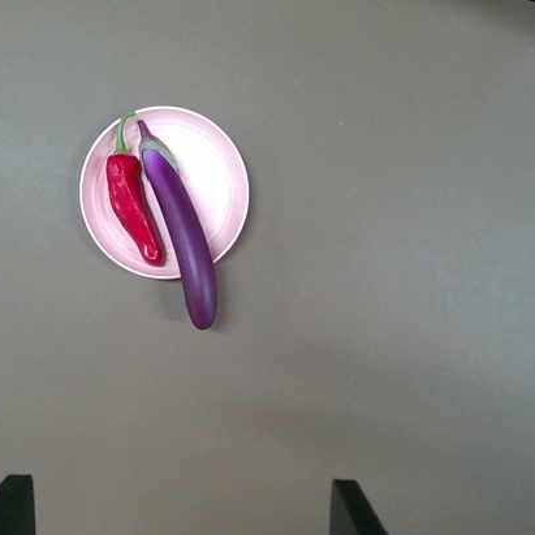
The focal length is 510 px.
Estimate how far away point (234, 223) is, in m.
0.601
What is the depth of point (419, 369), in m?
0.643
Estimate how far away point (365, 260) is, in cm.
62.7
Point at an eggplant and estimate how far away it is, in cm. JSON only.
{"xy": [194, 259], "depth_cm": 55.9}
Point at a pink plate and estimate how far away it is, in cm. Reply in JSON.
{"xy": [212, 165], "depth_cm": 60.5}
